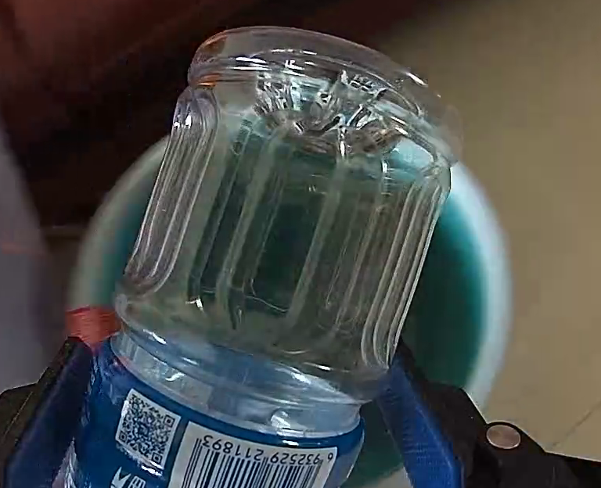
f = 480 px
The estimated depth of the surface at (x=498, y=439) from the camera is 7.5 cm.
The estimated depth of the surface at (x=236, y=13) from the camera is 50.1 cm.
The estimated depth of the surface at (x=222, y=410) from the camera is 8.0 cm.
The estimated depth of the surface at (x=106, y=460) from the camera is 8.4 cm.
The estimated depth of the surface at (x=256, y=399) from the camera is 8.1 cm.
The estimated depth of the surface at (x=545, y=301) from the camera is 62.4 cm.
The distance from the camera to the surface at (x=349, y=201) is 8.7 cm.
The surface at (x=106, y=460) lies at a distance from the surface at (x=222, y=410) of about 2.9 cm.
